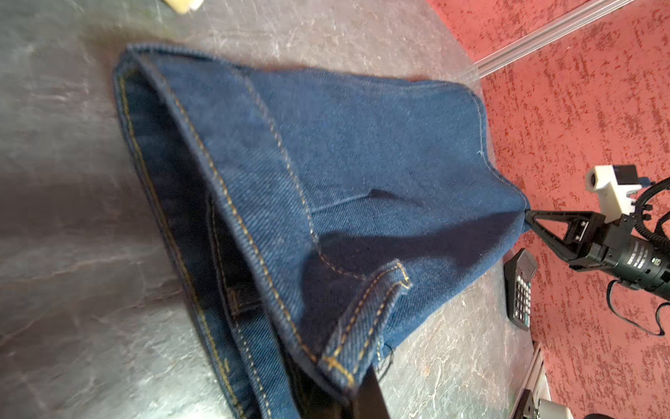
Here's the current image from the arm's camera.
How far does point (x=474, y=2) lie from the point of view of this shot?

54.4 cm

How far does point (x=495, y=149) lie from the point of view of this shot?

73.8 cm

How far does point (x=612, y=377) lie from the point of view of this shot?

56.8 cm

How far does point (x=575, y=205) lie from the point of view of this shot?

61.3 cm

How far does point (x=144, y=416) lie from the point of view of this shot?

11.7 cm

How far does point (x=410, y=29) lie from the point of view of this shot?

41.2 cm

